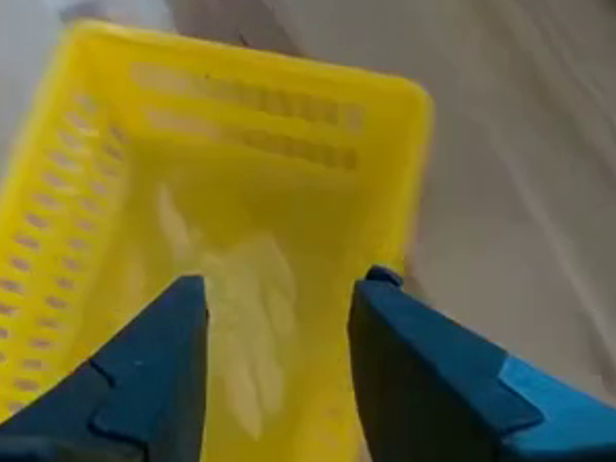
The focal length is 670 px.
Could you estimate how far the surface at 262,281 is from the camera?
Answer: Approximately 23.3 centimeters
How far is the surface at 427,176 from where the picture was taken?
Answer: Approximately 24.2 centimeters
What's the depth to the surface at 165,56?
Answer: Approximately 20.5 centimeters
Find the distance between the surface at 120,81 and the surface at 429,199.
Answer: Approximately 11.5 centimeters
